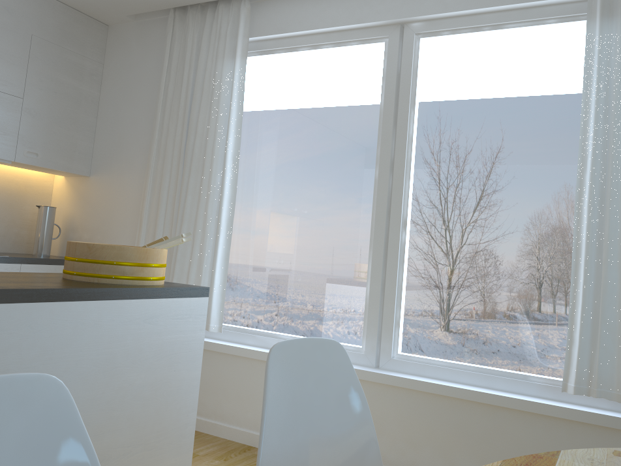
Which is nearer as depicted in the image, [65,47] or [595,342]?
[595,342]

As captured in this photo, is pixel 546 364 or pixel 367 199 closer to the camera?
pixel 546 364

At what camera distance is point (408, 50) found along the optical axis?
10.4ft

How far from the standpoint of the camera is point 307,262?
11.2 feet

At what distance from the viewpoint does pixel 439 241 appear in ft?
10.0

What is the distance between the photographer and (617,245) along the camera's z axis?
2494mm

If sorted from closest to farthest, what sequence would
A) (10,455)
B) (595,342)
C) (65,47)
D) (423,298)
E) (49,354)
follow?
(10,455) < (49,354) < (595,342) < (423,298) < (65,47)

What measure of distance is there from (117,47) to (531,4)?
2.90 metres

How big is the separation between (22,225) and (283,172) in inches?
81.3

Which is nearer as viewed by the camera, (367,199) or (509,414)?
(509,414)

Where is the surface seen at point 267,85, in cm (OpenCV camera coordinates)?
(-27, -95, 366)

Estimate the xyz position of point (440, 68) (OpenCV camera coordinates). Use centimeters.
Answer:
(71, -90, 312)

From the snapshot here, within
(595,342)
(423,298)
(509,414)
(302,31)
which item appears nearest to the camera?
(595,342)

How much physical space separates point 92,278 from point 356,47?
209 cm

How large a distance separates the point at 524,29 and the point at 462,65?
0.35m

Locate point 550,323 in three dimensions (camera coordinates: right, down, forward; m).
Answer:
(1.14, 0.43, 2.77)

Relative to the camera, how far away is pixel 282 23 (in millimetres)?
3526

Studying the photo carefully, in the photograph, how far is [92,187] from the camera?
4.21m

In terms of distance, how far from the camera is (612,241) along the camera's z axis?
8.19 ft

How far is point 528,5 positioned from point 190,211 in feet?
7.38

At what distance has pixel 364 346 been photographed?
3.20 metres

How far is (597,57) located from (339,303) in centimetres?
180

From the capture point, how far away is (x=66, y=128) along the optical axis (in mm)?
4028
